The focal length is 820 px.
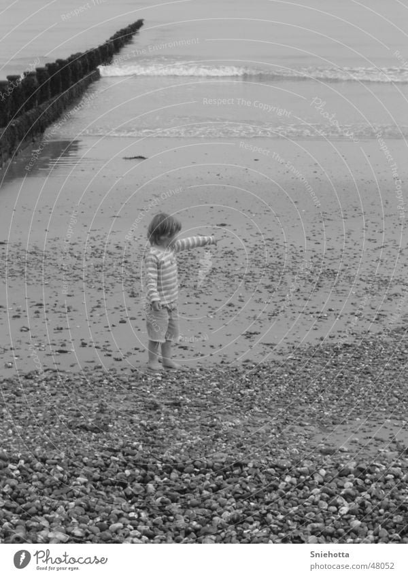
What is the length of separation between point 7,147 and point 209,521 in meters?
16.4

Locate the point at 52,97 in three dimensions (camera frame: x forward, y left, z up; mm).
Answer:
(28328, 5225, 6599)

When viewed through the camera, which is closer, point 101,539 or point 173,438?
point 101,539

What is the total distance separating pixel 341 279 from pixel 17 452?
633 cm

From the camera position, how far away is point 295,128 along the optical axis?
87.7 feet

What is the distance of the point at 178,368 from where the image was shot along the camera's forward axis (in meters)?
8.52

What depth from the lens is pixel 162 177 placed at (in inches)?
723

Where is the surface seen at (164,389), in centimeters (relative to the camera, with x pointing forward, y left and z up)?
(791, 38, -97)

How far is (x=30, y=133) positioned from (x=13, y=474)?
18177 millimetres

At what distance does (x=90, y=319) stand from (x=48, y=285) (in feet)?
4.84

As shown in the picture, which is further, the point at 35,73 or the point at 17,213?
the point at 35,73

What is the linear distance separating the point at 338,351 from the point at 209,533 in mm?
3954

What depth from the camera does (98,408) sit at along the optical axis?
24.1 feet

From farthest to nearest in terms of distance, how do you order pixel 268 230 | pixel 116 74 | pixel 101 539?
pixel 116 74
pixel 268 230
pixel 101 539

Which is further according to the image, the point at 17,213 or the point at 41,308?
the point at 17,213

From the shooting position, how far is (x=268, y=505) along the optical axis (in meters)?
5.73

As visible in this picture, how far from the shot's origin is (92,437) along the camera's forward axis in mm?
6754

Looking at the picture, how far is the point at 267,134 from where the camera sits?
83.5ft

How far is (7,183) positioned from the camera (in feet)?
58.3

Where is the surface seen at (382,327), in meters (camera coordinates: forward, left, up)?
(9.80, -2.13, -0.46)

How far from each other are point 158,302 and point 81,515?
3.26m

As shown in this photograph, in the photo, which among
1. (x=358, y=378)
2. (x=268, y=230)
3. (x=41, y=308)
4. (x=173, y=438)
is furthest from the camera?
(x=268, y=230)

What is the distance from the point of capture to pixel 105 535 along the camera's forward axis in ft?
17.4
